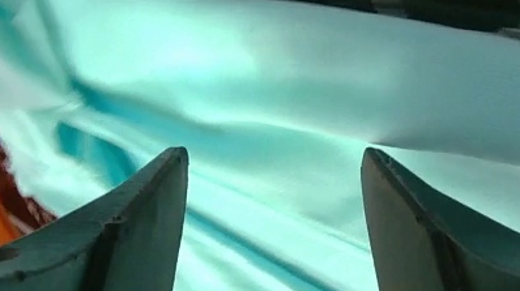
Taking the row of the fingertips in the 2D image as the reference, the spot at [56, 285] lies below it.
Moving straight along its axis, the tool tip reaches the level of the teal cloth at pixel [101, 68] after 8cm.
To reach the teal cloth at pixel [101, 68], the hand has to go left.
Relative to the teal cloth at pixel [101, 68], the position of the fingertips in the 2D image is lower.
